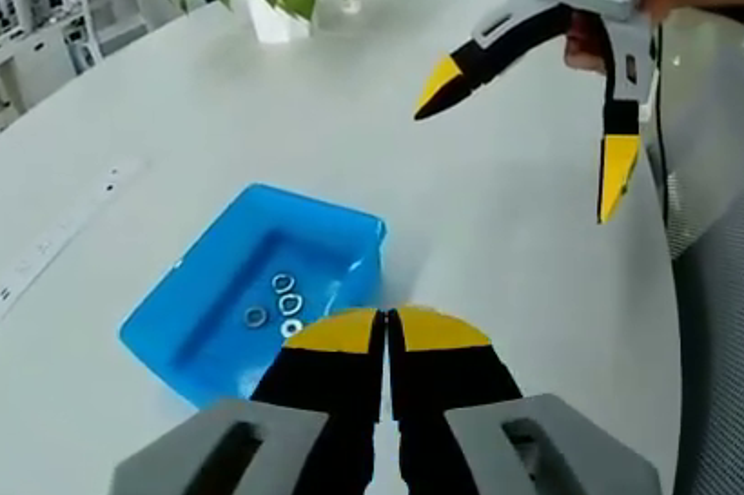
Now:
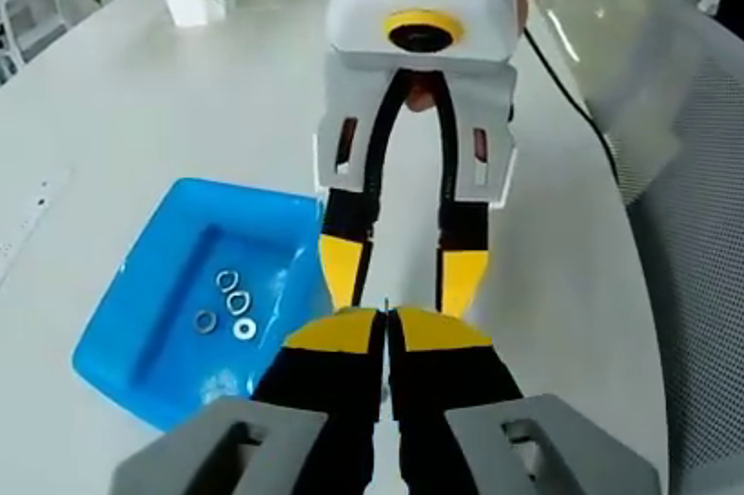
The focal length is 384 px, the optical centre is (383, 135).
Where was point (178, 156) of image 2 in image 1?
[255, 163]
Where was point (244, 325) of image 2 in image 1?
[291, 325]
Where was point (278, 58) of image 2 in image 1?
[357, 82]
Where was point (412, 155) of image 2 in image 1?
[476, 186]
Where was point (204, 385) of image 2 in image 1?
[245, 374]
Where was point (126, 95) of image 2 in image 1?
[205, 100]
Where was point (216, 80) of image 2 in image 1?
[295, 97]
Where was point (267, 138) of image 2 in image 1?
[339, 157]
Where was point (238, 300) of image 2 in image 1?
[291, 301]
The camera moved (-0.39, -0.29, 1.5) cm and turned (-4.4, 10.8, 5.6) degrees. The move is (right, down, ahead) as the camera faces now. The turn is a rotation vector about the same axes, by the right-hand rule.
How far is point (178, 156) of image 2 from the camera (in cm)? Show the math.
Match in image 1: (255, 163)
Lens distortion: too large to triangulate
Estimated depth ≈ 35.5 cm
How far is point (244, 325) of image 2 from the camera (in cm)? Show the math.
Match in image 1: (291, 325)
Lens distortion: too large to triangulate
Estimated depth ≈ 21.7 cm
